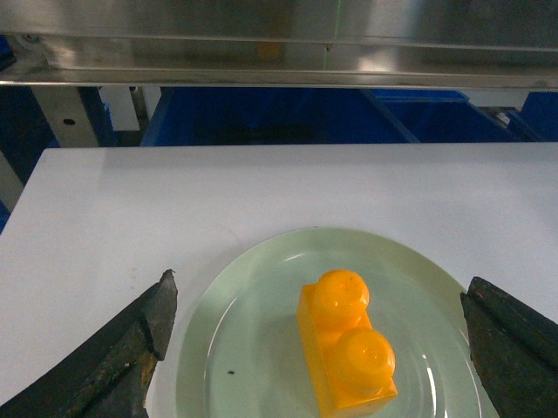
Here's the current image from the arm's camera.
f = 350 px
Looking at the plate at 253,331 and point 411,250, the one further back is point 411,250.
The distance from the camera to point 248,368 comes out to 20 cm.
The real-world distance between point 341,277 and the plate at 253,331 is approximately 7 cm.
The distance from point 234,347 to point 76,370 is 14 cm.
The distance from the camera to point 234,347 is 20 cm.
Point 76,370 appears at a camera distance of 7 cm.
As the crow flies, point 411,250 to point 330,297 is 10 cm.
